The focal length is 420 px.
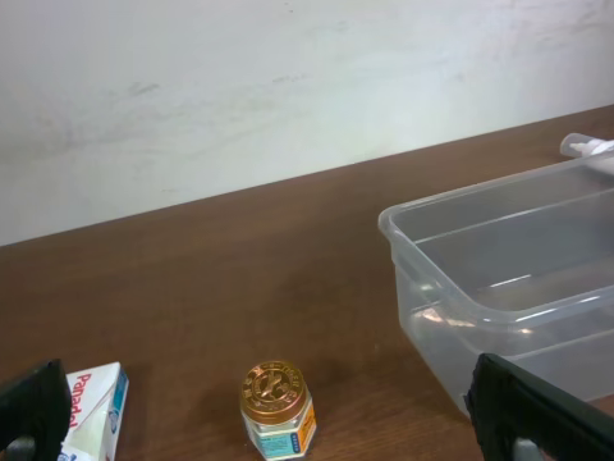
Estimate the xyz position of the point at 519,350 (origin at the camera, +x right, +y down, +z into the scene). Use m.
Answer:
(0.104, 0.059, 0.211)

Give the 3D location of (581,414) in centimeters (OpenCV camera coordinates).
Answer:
(4.3, 2.9, 6.9)

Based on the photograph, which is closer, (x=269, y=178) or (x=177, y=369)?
(x=177, y=369)

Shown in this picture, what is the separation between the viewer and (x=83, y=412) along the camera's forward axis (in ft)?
0.861

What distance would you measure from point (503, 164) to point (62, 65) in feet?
1.936

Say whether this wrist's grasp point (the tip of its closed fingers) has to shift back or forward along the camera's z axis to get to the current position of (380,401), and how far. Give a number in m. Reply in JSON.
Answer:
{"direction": "forward", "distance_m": 0.190}

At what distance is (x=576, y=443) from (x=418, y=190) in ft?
1.632

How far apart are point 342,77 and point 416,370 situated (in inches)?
16.96

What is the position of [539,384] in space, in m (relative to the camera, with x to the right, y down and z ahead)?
(0.042, 0.028, 0.079)

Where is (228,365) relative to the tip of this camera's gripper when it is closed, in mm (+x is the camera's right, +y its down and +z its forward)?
(-54, 73, 231)

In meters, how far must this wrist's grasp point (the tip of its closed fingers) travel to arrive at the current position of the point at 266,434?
0.166

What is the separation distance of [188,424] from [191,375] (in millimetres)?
44

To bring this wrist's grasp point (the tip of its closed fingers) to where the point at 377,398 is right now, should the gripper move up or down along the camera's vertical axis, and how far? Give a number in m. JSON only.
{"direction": "down", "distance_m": 0.080}

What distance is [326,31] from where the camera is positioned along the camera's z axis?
561 mm

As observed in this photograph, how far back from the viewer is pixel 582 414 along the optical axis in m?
0.069

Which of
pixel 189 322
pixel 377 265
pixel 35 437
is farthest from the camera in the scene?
pixel 377 265

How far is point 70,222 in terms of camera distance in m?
0.584

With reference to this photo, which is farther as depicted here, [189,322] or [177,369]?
[189,322]

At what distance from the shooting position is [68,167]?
55.0 cm

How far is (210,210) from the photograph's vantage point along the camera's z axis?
0.579 metres

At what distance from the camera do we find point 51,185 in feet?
1.819

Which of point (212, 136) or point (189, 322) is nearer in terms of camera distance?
point (189, 322)

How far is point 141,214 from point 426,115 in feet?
1.499

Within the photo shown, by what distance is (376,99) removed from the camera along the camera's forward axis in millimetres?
621

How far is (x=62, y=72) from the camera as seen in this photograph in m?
0.499

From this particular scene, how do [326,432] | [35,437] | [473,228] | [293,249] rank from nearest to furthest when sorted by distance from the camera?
1. [35,437]
2. [326,432]
3. [473,228]
4. [293,249]

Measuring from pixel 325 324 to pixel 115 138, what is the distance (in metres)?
0.397
